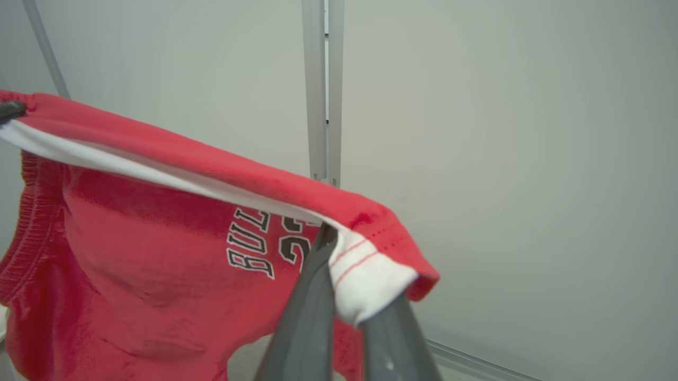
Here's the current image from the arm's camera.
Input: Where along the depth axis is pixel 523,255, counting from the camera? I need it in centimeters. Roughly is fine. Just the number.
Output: 45
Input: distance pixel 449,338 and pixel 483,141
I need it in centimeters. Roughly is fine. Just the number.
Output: 51
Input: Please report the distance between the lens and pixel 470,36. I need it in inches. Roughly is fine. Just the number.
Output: 14
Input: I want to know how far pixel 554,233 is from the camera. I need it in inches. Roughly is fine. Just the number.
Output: 16
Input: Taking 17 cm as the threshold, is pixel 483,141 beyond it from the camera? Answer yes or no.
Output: Yes
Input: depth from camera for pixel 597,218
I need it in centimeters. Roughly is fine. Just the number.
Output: 38
